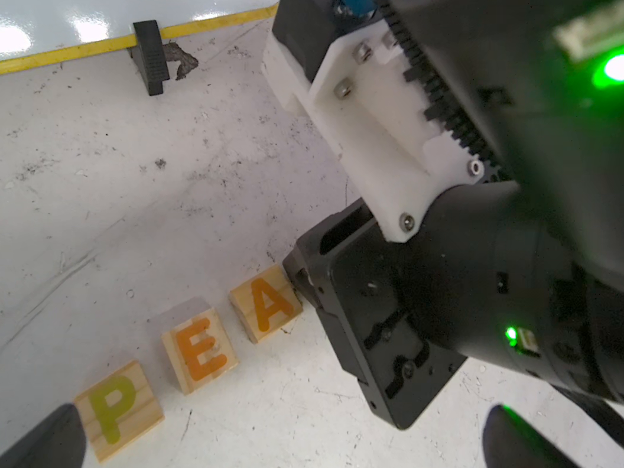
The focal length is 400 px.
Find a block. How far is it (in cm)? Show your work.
Location: (119, 408)
Endpoints: (100, 382), (136, 438)
Size in the image = √((136 − 100)² + (438 − 382)²) = 67 px
True size ≈ 2.8 cm
Distance from the camera = focal length × true size / size in the image = 400 × 2.8 / 67 = 16.7 cm
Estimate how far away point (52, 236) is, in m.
0.210
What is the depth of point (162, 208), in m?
0.231
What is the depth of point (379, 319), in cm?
13.5
